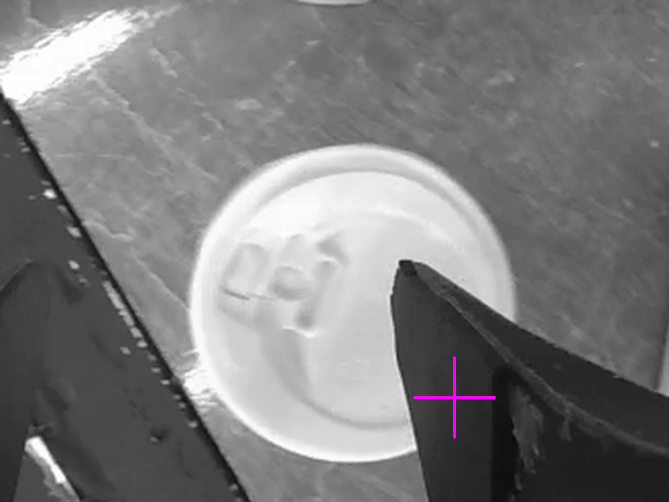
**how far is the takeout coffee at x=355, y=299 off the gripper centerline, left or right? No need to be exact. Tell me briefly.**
Around 36 millimeters right.

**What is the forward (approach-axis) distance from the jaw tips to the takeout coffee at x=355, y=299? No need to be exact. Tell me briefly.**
32 millimeters.

